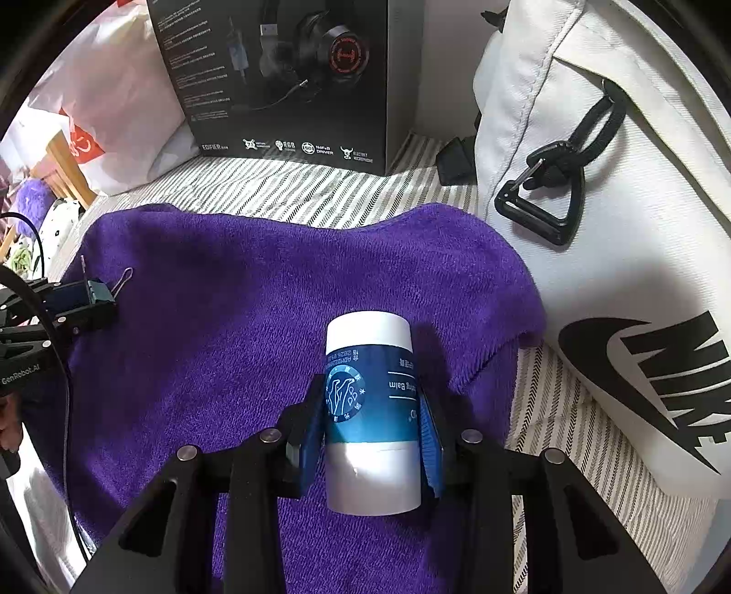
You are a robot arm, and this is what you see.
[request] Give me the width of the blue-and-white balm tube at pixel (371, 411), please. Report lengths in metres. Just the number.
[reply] 0.032
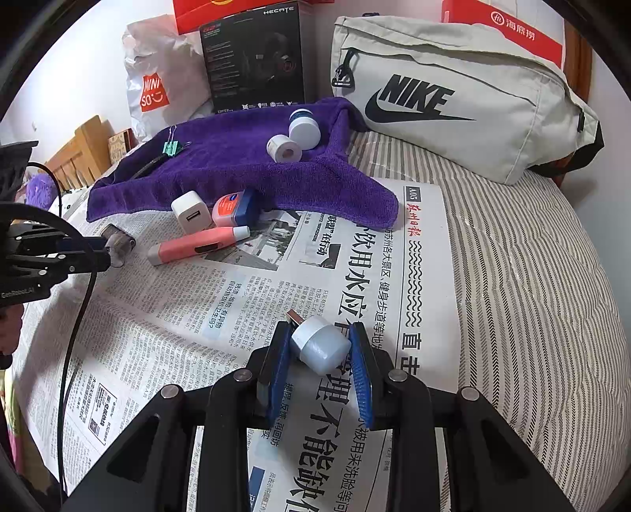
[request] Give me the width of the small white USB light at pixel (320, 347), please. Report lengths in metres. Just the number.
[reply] 0.021
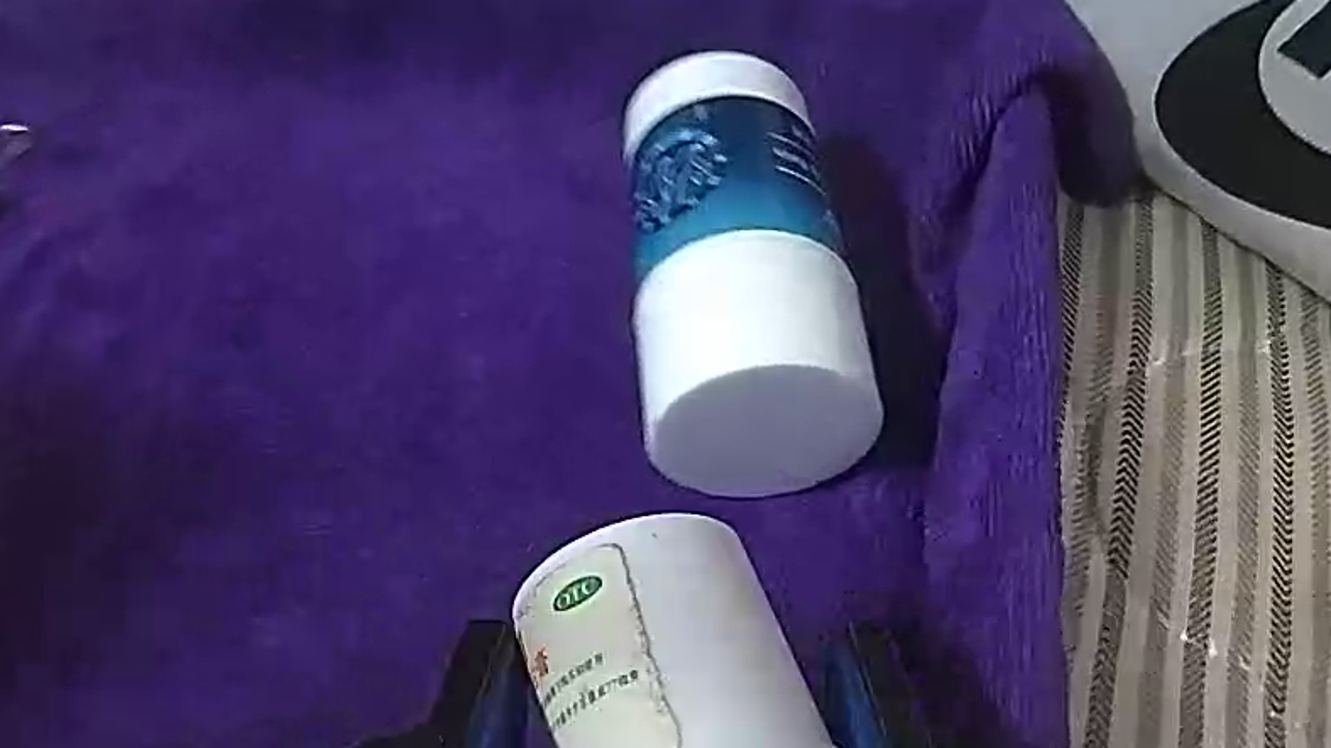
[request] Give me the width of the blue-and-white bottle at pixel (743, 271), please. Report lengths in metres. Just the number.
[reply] 0.034
